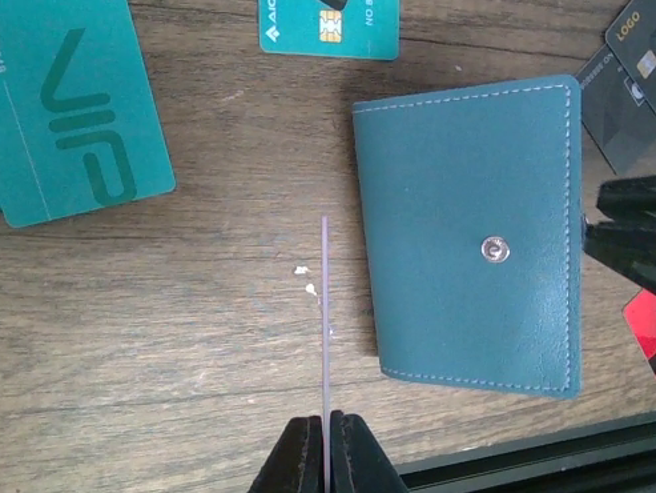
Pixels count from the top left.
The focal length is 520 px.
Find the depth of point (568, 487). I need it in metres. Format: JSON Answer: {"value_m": 0.274}
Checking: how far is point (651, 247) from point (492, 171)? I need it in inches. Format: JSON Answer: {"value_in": 2.0}
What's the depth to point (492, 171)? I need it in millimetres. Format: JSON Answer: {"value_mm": 166}
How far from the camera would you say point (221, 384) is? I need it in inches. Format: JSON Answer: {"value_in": 7.8}
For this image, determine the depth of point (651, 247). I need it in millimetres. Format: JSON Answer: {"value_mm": 150}
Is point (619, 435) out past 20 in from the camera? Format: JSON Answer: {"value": false}
